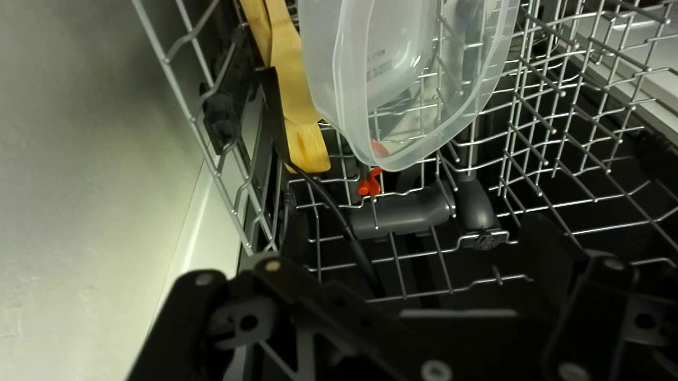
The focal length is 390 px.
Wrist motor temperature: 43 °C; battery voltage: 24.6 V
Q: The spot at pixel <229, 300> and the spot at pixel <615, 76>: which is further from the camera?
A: The spot at pixel <615, 76>.
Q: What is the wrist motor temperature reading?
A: 43 °C
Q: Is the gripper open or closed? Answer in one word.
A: Open
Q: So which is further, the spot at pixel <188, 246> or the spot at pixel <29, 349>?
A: The spot at pixel <188, 246>.
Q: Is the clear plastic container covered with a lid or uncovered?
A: Uncovered
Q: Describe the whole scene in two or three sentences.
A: The camera looks into a dishwasher rack made of grey metal wire. A clear plastic container sits in the rack near yellowish wooden utensils, a thin black handle and a small red item. Dark gripper parts are visible along the bottom of the view.
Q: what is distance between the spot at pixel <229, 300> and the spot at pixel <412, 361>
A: 0.059 metres.
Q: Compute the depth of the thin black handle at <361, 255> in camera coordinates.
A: 0.474 metres.
